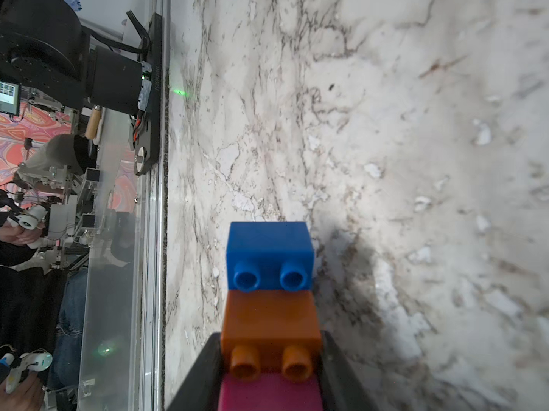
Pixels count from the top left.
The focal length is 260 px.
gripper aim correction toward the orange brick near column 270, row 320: 0.2cm right, 1.8cm up.
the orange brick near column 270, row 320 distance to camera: 8.5cm.
